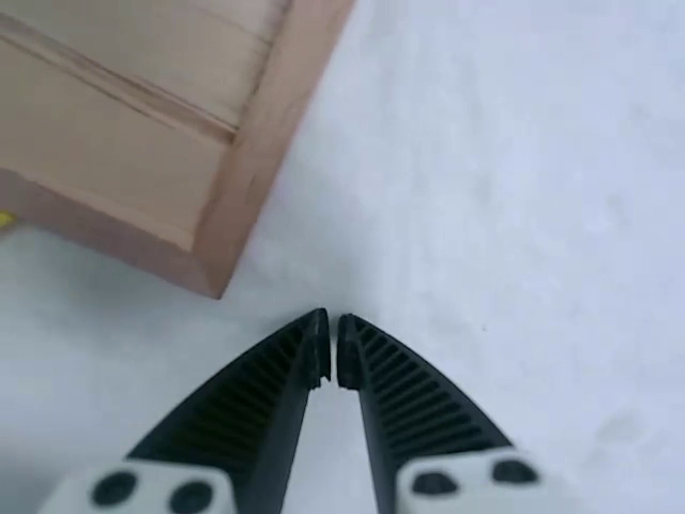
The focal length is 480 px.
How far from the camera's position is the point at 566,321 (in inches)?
4.85

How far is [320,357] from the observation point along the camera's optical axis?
0.116 meters

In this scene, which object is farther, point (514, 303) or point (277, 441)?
point (514, 303)

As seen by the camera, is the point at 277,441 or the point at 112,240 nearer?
the point at 277,441

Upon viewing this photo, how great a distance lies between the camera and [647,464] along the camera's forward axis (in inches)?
5.59

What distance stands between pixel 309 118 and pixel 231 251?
0.036 meters

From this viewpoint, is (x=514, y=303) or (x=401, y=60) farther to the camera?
(x=514, y=303)

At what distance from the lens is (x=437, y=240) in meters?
0.115

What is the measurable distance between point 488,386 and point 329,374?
1.74 inches

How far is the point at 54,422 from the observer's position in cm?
14.1

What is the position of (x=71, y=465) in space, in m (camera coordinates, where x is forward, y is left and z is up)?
(0.148, 0.087, -0.063)

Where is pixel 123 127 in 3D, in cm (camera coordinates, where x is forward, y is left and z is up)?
(10.3, 4.9, 2.7)

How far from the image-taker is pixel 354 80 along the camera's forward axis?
101 millimetres

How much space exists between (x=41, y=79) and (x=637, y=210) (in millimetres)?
132

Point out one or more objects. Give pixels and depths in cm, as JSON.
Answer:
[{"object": "tray", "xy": [257, 150], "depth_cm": 10.4}]

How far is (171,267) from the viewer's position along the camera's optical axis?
4.60 inches

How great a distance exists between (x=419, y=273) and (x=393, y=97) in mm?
42

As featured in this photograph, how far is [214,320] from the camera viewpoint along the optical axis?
0.413ft
